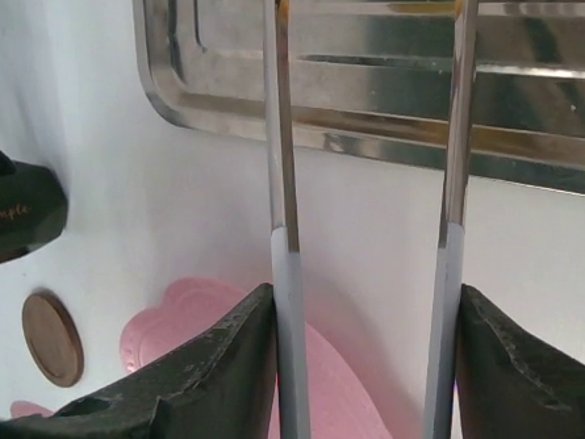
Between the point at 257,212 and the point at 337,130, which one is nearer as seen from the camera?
the point at 337,130

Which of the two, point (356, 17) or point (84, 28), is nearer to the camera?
point (356, 17)

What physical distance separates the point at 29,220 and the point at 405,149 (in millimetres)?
313

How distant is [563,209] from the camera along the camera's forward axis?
0.212 m

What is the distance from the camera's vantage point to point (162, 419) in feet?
0.226

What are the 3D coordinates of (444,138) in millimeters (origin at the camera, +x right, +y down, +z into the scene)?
(66, -35, 239)

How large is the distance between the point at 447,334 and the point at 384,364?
0.565 ft

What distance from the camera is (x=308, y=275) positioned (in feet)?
1.035

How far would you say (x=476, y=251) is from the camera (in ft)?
0.795

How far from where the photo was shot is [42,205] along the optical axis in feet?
1.495

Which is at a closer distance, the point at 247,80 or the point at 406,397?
the point at 406,397

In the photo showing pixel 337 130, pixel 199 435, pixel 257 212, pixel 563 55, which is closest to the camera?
pixel 199 435

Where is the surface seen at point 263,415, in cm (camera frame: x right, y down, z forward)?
(-0.6, 4.2, 12.2)

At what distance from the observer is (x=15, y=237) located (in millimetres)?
443

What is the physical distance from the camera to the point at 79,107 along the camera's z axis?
431 mm

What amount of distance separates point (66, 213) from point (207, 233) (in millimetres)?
167

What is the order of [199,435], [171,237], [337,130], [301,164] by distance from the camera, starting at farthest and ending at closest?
1. [171,237]
2. [301,164]
3. [337,130]
4. [199,435]

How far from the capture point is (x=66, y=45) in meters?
0.424

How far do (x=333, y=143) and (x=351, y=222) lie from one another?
0.041m

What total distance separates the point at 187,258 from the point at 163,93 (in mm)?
106

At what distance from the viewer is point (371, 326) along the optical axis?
293 millimetres

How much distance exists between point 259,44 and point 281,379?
8.36 inches

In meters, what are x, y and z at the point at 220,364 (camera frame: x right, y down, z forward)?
(-0.011, 0.023, 0.093)
